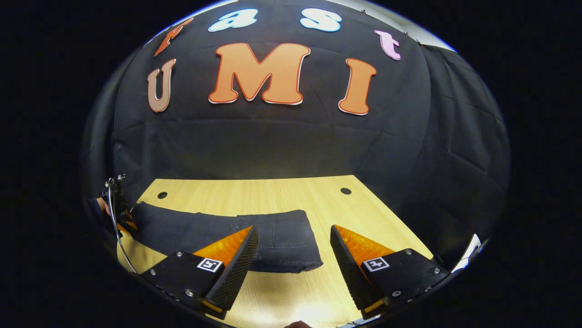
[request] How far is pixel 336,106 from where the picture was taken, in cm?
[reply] 53.3
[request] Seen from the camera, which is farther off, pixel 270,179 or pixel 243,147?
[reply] pixel 270,179
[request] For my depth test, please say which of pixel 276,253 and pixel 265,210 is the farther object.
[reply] pixel 265,210
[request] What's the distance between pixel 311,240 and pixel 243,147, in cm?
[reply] 47.4
